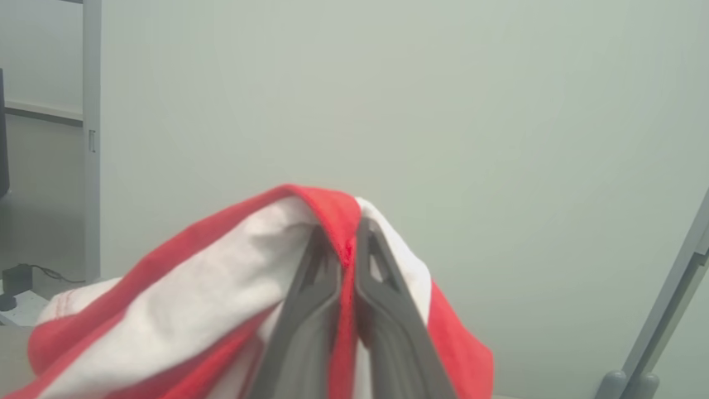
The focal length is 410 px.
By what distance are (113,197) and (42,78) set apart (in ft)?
8.883

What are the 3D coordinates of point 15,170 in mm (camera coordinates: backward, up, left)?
(-1832, 132, 1568)

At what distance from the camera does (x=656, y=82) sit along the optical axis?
0.566m

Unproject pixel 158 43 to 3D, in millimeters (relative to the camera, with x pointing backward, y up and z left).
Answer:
(-559, 216, 272)

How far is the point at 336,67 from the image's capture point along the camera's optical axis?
0.565 m

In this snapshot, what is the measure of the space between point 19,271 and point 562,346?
3.836 feet

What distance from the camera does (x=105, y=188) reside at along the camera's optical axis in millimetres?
626

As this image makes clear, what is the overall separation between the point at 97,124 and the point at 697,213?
3.061 ft

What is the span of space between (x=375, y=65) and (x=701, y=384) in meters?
0.837

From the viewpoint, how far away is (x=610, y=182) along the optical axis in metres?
0.613

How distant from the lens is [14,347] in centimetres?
38.5

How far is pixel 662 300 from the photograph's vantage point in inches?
26.68

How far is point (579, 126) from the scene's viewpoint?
587 mm

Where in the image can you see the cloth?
(181,324)

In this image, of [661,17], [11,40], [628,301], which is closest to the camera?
[661,17]

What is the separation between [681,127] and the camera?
586 millimetres

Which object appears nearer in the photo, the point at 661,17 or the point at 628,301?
the point at 661,17

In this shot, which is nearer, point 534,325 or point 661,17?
point 661,17
